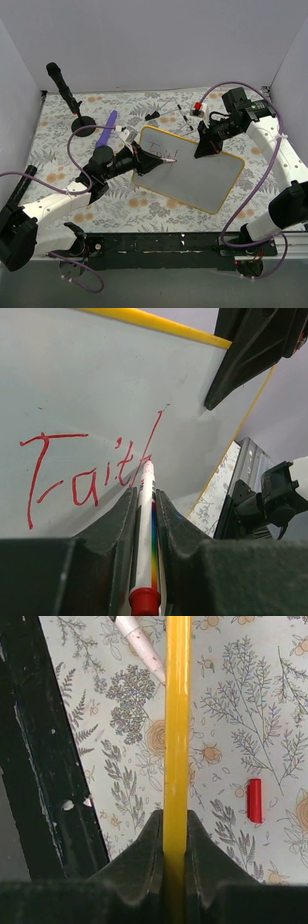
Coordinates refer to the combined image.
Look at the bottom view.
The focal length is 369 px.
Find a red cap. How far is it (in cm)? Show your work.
Pixel: (256, 801)
Endpoints: (254, 778), (254, 822)
Apparent size = 822 − 778 = 44 px
True size ≈ 4.2 cm
Distance = focal length × true size ÷ apparent size = 369 × 4.2 ÷ 44 = 35.2 cm
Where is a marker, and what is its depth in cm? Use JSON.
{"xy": [132, 626], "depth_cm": 17.1}
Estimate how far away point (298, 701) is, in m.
0.338
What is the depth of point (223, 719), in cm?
36.5
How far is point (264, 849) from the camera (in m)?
0.356
